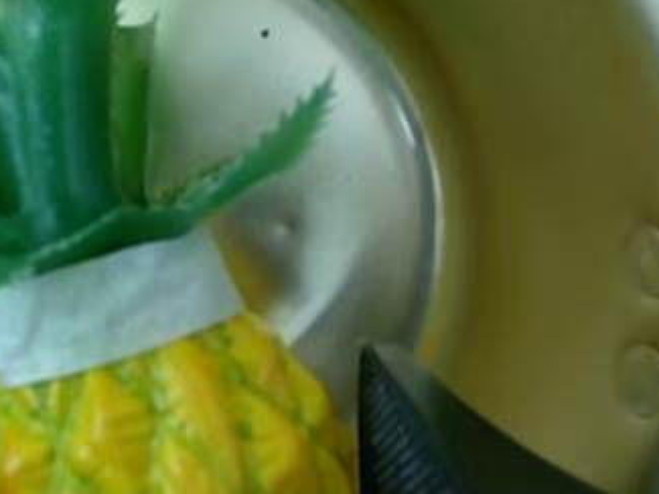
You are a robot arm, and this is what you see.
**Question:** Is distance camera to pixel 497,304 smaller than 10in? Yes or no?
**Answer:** yes

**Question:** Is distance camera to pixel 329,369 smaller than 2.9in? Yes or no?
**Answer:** no

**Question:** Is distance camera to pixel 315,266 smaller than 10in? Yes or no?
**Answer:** yes

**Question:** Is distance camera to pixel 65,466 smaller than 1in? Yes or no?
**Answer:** no

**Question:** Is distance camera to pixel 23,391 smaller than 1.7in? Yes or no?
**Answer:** no

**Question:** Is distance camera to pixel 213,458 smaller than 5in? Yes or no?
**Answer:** yes

